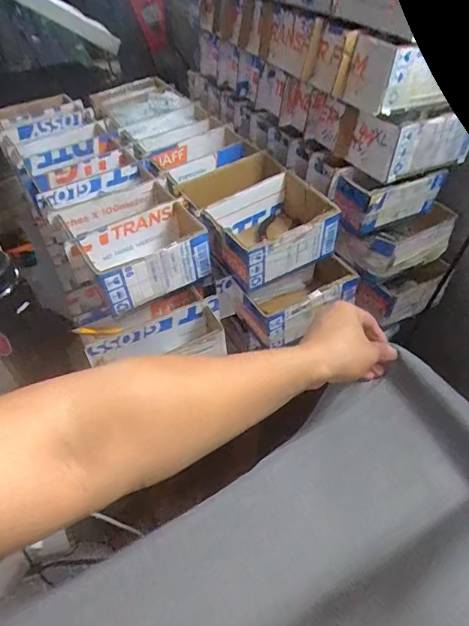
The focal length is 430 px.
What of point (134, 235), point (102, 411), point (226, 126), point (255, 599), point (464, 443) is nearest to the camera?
point (102, 411)

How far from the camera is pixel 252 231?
2.227ft

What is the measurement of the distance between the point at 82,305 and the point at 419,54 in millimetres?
543

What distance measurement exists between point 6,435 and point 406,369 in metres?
0.403

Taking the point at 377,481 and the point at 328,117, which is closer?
the point at 377,481

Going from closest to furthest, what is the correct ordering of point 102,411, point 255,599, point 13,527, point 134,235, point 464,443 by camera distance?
point 13,527 < point 102,411 < point 255,599 < point 464,443 < point 134,235

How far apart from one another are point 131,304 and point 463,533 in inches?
17.07

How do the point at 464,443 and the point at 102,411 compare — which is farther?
the point at 464,443

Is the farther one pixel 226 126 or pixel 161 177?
pixel 226 126

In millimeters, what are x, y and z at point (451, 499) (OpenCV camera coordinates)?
(203, 175, 406)

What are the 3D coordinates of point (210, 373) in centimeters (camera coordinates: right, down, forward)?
(-1.8, 4.6, 33.0)

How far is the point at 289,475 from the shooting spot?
438 mm

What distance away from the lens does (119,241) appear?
0.611 meters

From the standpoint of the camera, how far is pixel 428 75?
507mm

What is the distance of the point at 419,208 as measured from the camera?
0.670m

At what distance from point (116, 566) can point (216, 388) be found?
20.4 centimetres

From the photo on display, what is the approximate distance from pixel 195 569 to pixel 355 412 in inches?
8.90

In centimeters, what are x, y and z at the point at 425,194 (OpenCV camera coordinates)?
(28.7, -17.8, 65.3)

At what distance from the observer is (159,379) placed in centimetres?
29.9

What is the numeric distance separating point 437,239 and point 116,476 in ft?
2.056

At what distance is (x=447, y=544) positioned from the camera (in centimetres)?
38.2

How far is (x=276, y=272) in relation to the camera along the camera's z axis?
0.593 metres

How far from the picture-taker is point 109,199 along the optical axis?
2.120ft
